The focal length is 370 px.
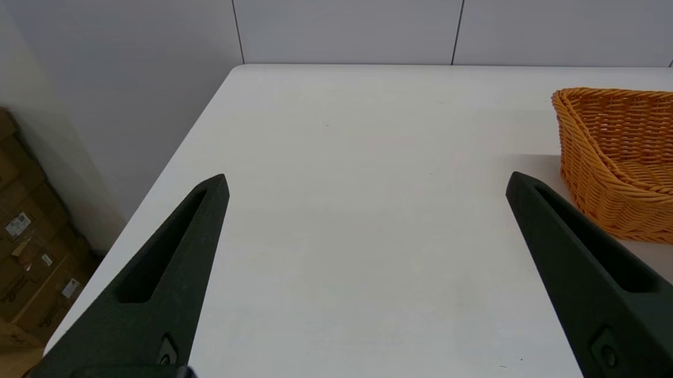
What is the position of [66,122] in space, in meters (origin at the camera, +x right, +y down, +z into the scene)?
(-0.644, -0.159, 0.902)

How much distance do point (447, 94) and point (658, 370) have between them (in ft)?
1.98

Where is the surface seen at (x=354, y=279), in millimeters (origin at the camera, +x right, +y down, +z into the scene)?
(16, 83, 337)

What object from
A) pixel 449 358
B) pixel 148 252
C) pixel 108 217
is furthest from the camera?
pixel 108 217

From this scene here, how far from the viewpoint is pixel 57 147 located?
37.50 inches

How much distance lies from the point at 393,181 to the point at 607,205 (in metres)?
0.21

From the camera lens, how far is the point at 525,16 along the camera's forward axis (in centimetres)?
64.9

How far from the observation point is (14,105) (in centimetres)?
88.2

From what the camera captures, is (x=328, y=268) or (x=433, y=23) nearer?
(x=328, y=268)

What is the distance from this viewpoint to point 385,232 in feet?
1.25

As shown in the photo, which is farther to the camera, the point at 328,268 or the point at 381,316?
the point at 328,268

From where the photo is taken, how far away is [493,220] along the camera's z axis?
0.39m

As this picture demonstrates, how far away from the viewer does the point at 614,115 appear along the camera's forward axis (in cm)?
43.4

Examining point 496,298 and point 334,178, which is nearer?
point 496,298

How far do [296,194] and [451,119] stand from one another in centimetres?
27.6

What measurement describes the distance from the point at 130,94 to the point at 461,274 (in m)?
0.75

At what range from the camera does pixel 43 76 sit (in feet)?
2.71

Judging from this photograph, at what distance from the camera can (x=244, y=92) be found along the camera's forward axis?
0.62 meters

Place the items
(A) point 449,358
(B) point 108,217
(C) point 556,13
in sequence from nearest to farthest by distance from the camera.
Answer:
(A) point 449,358 < (C) point 556,13 < (B) point 108,217

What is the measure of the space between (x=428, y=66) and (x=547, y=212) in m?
0.67

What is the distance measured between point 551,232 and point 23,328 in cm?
129.7

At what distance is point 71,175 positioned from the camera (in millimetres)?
1015

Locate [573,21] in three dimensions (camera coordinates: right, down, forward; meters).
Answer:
(0.419, -0.297, 0.648)
